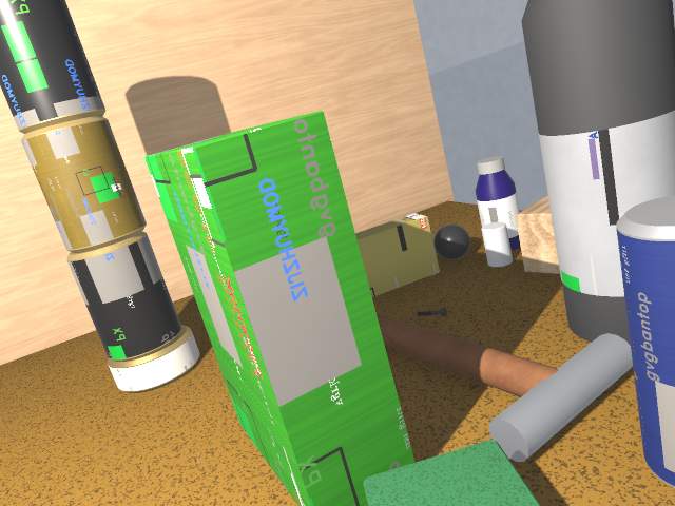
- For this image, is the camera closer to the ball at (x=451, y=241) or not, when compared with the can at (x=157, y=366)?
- No.
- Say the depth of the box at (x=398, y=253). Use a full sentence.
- In camera coordinates, the box at (x=398, y=253) has a depth of 59.2 cm.
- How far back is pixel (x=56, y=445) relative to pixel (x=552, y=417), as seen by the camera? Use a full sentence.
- Behind pixel (x=552, y=417), at a greater camera distance, sits pixel (x=56, y=445), by 15.9 cm.
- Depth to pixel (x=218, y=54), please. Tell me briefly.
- By my estimate, pixel (x=218, y=54) is 75.1 cm from the camera.
